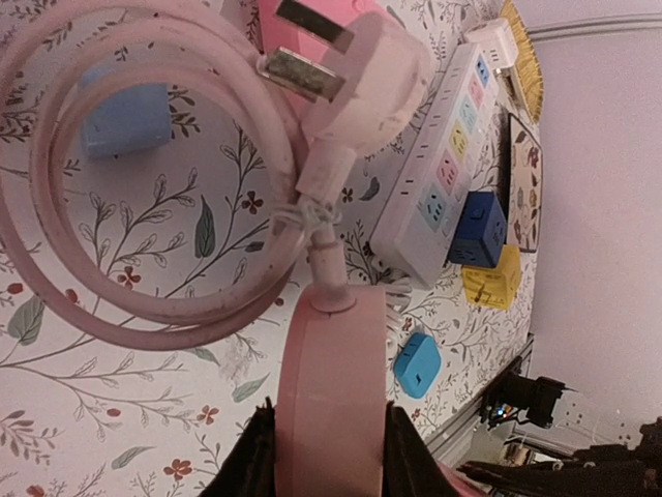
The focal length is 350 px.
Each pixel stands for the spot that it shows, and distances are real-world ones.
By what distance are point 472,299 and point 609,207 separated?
47.6 centimetres

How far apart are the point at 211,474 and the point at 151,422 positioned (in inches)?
2.62

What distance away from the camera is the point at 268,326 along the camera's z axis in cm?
23.0

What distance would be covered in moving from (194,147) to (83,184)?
0.07 metres

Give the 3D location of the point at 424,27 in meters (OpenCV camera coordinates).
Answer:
(0.105, -0.236, 0.326)

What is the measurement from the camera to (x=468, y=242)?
328 millimetres

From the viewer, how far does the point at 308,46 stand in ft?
0.59

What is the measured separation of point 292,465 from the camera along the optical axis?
2.83 inches

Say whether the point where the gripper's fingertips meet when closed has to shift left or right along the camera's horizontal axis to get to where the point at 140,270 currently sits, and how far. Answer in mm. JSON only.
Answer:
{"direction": "left", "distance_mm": 101}

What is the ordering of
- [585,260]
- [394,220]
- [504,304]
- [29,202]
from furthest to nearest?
[585,260] > [504,304] > [394,220] > [29,202]

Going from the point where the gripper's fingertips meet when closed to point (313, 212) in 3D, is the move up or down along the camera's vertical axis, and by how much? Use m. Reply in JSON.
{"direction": "up", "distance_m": 0.059}

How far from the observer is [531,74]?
1.790ft

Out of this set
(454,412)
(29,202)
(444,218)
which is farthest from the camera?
(454,412)

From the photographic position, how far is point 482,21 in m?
0.43

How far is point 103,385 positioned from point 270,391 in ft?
0.38

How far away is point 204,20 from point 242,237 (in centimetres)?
15.0

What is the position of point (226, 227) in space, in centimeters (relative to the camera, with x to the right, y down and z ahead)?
(-6.0, -1.0, 20.3)

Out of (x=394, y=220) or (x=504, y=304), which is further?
(x=504, y=304)

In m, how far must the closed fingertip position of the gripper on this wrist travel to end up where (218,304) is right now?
0.05

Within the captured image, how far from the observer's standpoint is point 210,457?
0.20m

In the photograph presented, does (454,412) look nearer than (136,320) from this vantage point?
No

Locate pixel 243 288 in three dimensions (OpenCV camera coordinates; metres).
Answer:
(-0.024, 0.012, 0.096)

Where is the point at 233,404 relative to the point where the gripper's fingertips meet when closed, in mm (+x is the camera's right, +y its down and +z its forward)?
(-64, 56, 121)

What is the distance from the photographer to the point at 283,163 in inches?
3.29

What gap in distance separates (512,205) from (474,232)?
244 millimetres

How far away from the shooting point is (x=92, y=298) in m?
0.15

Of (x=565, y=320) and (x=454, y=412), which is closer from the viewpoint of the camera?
(x=454, y=412)
